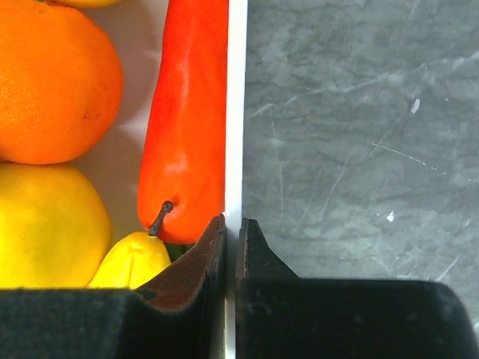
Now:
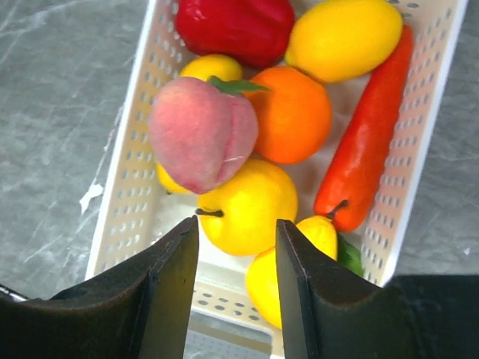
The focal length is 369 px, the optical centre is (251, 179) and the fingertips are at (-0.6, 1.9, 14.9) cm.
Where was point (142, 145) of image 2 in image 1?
out of view
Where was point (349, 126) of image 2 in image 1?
[160, 69]
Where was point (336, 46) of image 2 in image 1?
out of view
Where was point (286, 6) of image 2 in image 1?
out of view
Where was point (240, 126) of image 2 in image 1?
out of view
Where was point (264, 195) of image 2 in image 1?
[2, 233]
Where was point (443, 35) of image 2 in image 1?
out of view
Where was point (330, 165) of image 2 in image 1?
[143, 142]
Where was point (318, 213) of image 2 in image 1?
[140, 224]
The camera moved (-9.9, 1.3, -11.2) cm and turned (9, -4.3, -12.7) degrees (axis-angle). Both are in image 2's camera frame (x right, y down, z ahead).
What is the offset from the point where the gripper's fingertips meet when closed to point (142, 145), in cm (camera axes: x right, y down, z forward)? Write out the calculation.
Same point in image 1: out of view, so can't triangulate
Depth by eye ≈ 29.0 cm
Right of the camera = (x - centre x) · depth / focal length = (142 - 251) · 29.0 / 369 = -8.6 cm
Down from the camera = (y - centre y) · depth / focal length = (145 - 179) · 29.0 / 369 = -2.7 cm
From the fingertips = (right, down, depth) - fingertips = (-8.6, -2.7, 29.0) - (-0.6, 1.9, 14.9) = (-8.0, -4.6, 14.1) cm
Would closing now pinch that exact spot? no
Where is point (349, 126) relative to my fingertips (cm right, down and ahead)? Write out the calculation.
Same point in image 1: (160, 69)
Lens distortion: small
Without the rotation = (160, 69) rotated by (-9, 4.3, 12.7) degrees = (210, 117)
Disparity in x = 210 - 349 = -139 px
Pixels from centre = 210 - 251 = -41 px
Depth = (focal length · move right - pixels from centre · move ahead) / disparity = (369 · (-9.9) - (-41) · (-11.2)) / (-139) = (-3653.1 - 459.2) / (-139) = -4112.3 / (-139) = 29.6 cm
Right of the camera = (x - centre x) · depth / focal length = (349 - 251) · 29.6 / 369 = 7.9 cm
Down from the camera = (y - centre y) · depth / focal length = (126 - 179) · 29.6 / 369 = -4.3 cm
From the fingertips = (right, down, depth) - fingertips = (7.9, -4.3, 29.6) - (-0.6, 1.9, 14.9) = (8.5, -6.2, 14.7) cm
Would closing now pinch that exact spot? no
